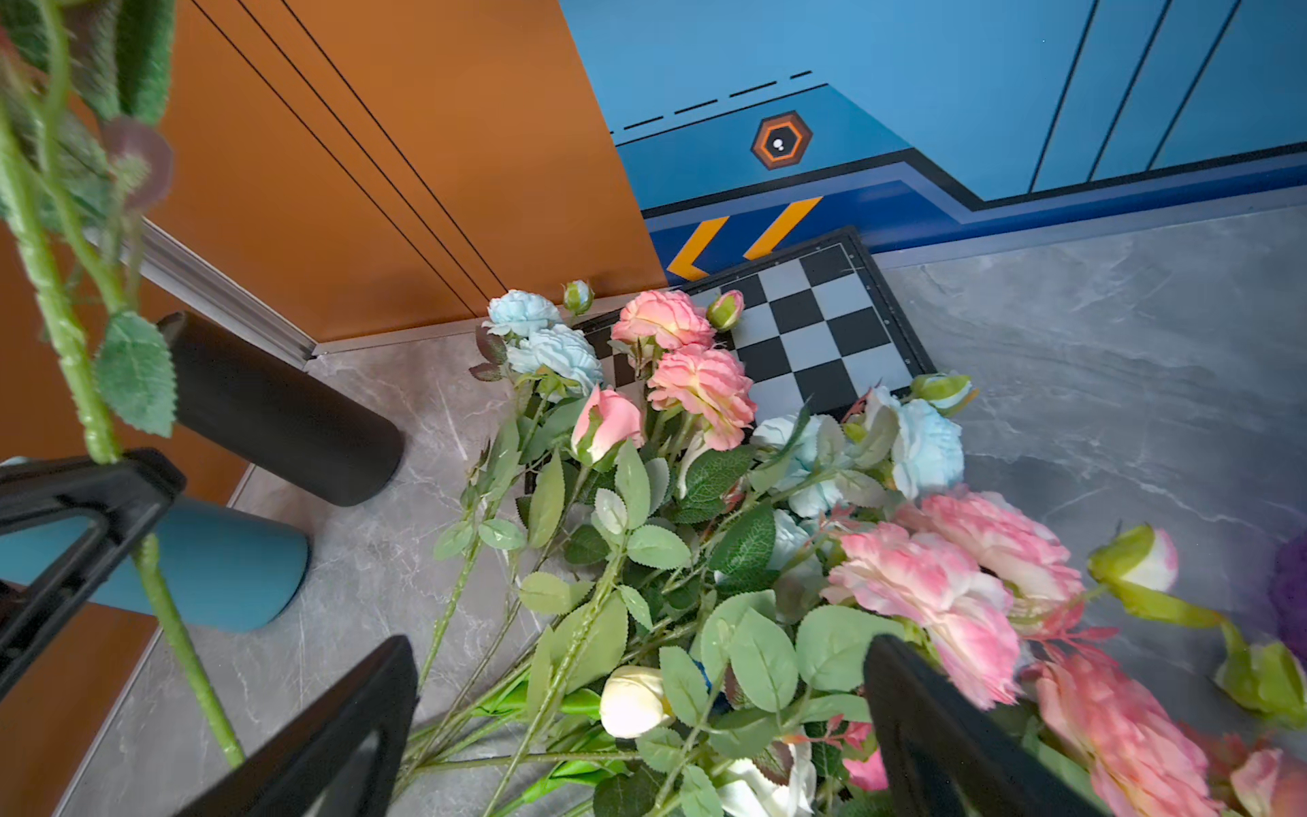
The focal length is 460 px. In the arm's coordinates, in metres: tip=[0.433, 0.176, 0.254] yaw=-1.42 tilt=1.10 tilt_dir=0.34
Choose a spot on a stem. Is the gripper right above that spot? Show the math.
Stem: pixel (147, 554)
Where the gripper would land: (757, 703)
Gap right in the picture ≈ -0.142 m
Gap up in the picture ≈ 0.027 m
Picture right, in the arm's axes = (cos(yaw), sin(yaw)) = (cos(-1.42), sin(-1.42)) = (0.150, -0.989)
Picture up, in the arm's axes = (-sin(yaw), cos(yaw)) = (0.989, 0.150)
Move = gap right × picture right + gap up × picture up = -0.142 × (0.150, -0.989) + 0.027 × (0.989, 0.150) = (0.005, 0.144) m
Goal = tip + move = (0.433, 0.176) + (0.005, 0.144) = (0.438, 0.320) m
Length of the move = √(0.005² + 0.144²) = 0.144 m
Lined up (within 0.02 m)? 0.144 ≥ 0.02, so no
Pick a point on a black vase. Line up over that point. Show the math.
Black vase: pixel (265, 410)
Where the gripper would land: (757, 703)
Gap right in the picture ≈ -0.377 m
Gap up in the picture ≈ 0.198 m
Picture right, in the arm's axes = (cos(yaw), sin(yaw)) = (cos(-1.42), sin(-1.42)) = (0.150, -0.989)
Picture up, in the arm's axes = (-sin(yaw), cos(yaw)) = (0.989, 0.150)
Move = gap right × picture right + gap up × picture up = -0.377 × (0.150, -0.989) + 0.198 × (0.989, 0.150) = (0.139, 0.403) m
Goal = tip + move = (0.433, 0.176) + (0.139, 0.403) = (0.572, 0.579) m
Length of the move = √(0.139² + 0.403²) = 0.426 m
Lined up already (within 0.02 m)? 0.426 ≥ 0.02, so no
